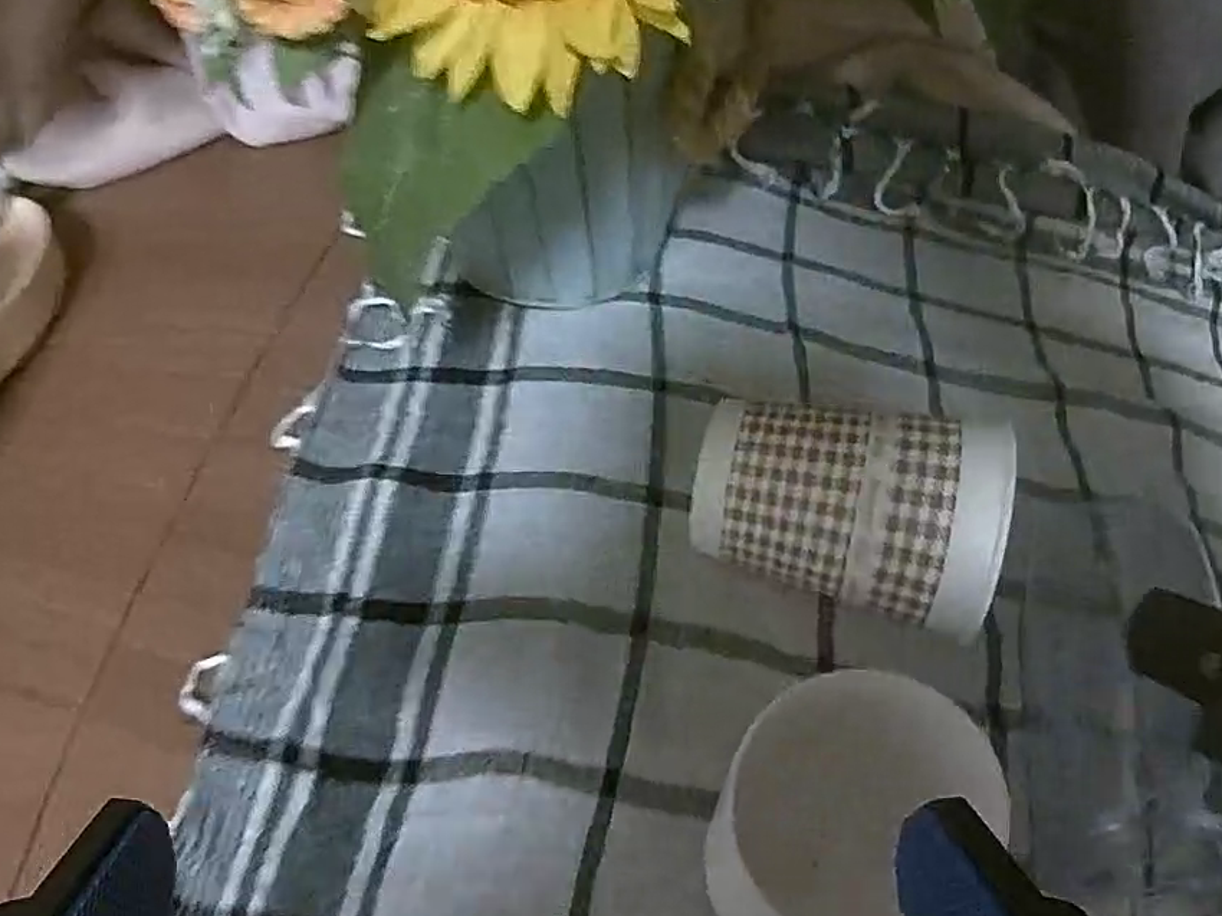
Trimming the image upward from its lower edge, which of the checked paper cup at (856, 508) or the plain white cup at (848, 817) is the first to be trimmed off?
A. the plain white cup B. the checked paper cup
A. the plain white cup
Suppose a fan blew on the plain white cup at (848, 817) from the side that faces away from the centre of the picture. Which way would it get pushed, left or right?
A. right B. left
B. left
